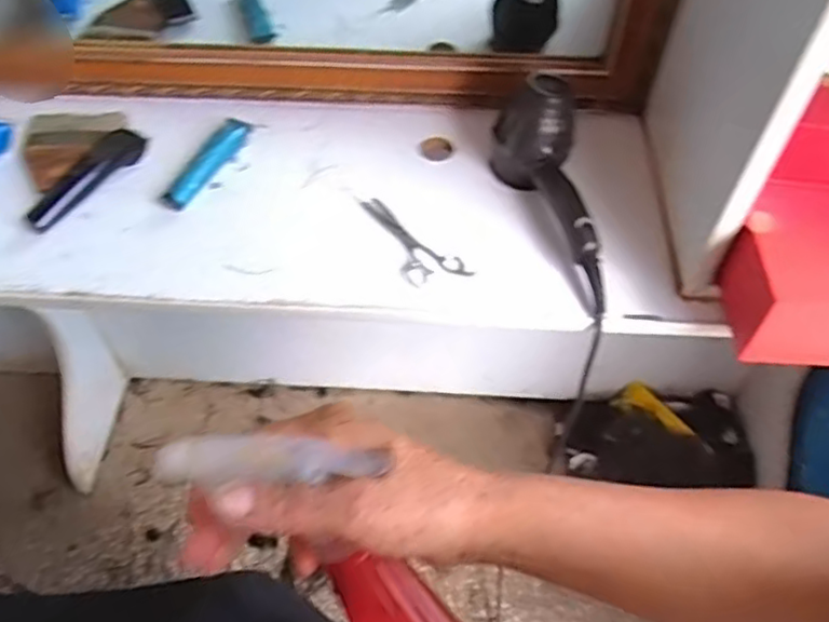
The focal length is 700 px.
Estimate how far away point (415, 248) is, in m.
0.780
